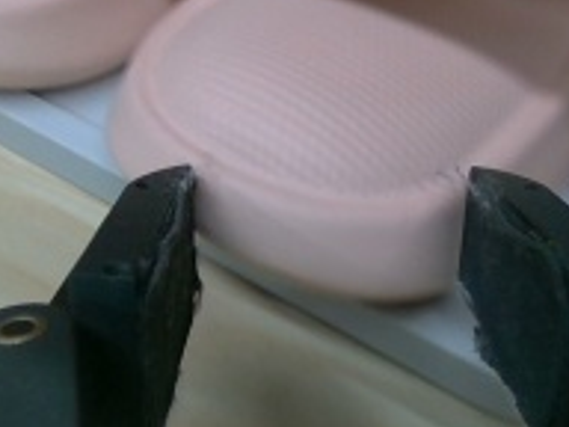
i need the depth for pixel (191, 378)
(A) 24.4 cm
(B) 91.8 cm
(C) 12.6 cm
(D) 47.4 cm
C
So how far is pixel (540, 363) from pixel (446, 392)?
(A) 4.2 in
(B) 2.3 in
B
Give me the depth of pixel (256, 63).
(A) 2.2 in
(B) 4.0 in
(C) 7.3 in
B
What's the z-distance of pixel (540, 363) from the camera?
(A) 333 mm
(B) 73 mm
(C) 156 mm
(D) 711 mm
B
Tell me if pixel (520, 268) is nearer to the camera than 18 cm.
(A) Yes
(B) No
A
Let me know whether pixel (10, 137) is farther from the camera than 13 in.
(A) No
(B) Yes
A
